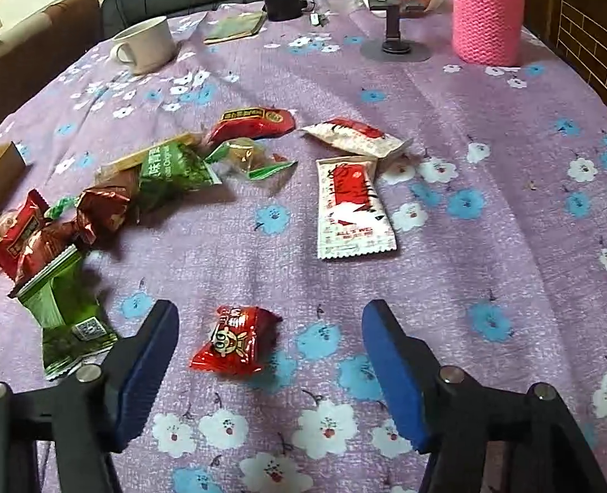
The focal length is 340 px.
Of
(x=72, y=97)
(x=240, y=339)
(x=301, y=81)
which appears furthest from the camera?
(x=72, y=97)

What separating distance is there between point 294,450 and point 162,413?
5.9cm

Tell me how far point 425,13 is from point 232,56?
0.283 m

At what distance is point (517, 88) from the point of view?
0.243 metres

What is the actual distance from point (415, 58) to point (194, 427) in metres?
0.364

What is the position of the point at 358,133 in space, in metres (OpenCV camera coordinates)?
(0.034, -0.068, 0.199)

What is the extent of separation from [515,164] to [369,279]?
0.431 ft

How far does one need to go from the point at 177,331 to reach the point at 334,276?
0.268ft

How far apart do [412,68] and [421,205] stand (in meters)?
0.184

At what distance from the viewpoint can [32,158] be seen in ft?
0.989

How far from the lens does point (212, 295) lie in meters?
0.167

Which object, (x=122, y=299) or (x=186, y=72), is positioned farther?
(x=186, y=72)

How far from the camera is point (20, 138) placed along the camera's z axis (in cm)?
34.4

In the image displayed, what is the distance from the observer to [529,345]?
126 millimetres

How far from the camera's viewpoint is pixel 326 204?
0.609ft

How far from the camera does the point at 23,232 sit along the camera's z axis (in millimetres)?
189

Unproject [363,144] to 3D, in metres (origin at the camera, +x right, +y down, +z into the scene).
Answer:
(0.036, -0.060, 0.195)

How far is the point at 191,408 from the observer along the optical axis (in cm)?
13.1

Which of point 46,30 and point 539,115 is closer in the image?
point 539,115

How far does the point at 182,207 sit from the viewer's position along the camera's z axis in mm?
211

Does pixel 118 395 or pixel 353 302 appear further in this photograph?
pixel 353 302

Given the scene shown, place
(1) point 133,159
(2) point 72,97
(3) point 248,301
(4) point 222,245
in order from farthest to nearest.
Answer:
1. (2) point 72,97
2. (1) point 133,159
3. (4) point 222,245
4. (3) point 248,301

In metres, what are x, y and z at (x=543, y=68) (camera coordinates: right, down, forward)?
(0.257, -0.175, 0.258)
